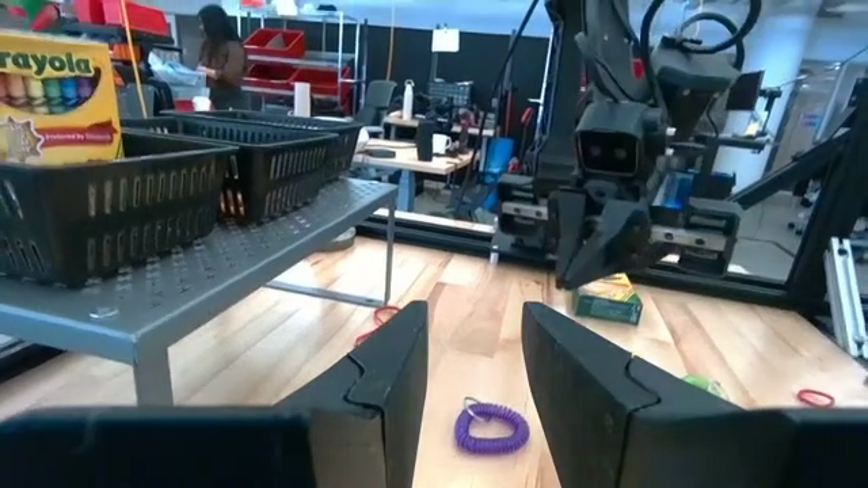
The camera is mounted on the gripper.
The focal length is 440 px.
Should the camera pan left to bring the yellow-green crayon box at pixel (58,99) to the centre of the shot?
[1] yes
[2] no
[1] yes

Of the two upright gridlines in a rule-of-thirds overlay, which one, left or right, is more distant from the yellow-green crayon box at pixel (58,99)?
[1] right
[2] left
[1] right

